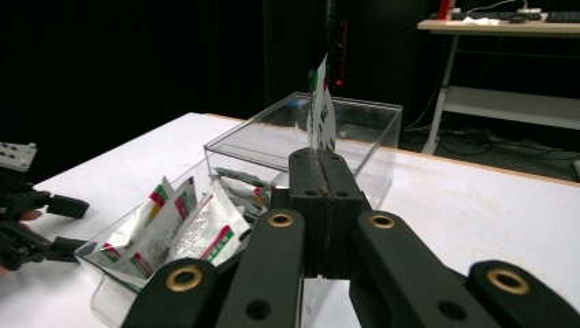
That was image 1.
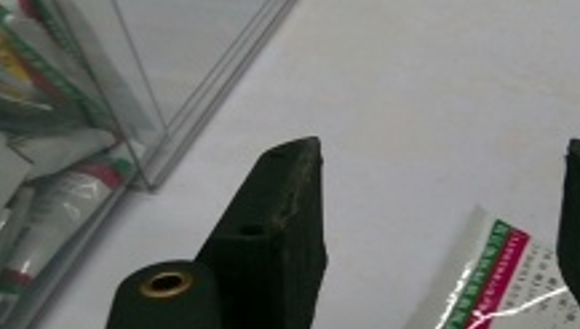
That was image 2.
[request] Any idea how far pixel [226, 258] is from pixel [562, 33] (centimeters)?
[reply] 25.5
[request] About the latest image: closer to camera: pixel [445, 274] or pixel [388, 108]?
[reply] pixel [445, 274]
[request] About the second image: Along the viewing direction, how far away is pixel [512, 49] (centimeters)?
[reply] 26.9
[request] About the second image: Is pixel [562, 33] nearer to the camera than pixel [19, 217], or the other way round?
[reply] pixel [19, 217]
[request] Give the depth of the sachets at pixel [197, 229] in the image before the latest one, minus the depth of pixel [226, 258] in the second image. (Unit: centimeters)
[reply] 15.2
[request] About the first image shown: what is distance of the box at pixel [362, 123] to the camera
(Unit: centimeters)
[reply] 39.0
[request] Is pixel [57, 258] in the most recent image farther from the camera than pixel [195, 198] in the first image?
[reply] Nope
